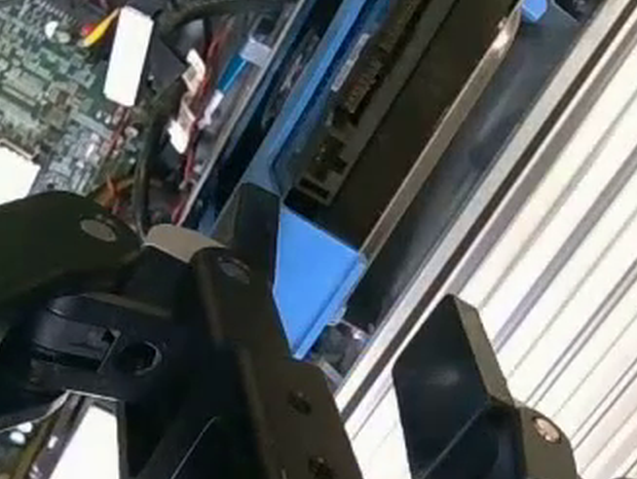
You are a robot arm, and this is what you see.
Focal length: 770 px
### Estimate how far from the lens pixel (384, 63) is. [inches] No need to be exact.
Around 7 inches.

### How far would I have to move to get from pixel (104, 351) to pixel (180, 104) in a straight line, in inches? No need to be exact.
9 inches or so.

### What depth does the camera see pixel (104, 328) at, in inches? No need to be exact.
That's 4 inches.

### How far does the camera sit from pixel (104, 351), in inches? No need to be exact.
The camera is 4 inches from pixel (104, 351).

